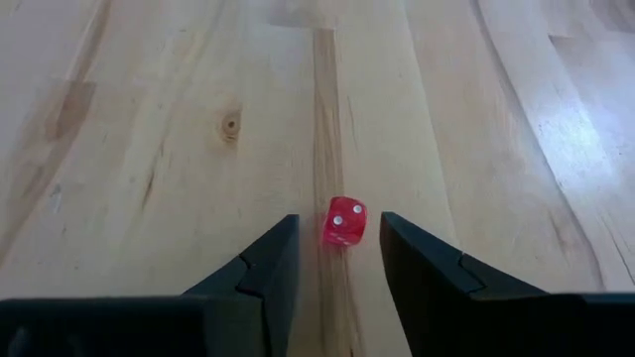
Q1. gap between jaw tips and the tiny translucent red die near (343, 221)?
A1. It's 0.5 cm.

